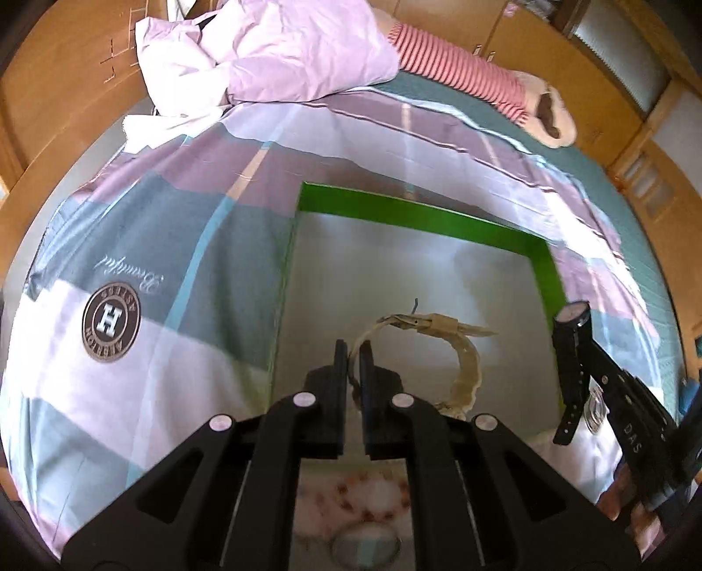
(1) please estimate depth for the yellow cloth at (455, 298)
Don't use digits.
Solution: Not found
(2) Give the pixel coordinates of the green-walled box.
Solution: (413, 211)
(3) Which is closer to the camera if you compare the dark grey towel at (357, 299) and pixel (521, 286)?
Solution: Can't see any dark grey towel
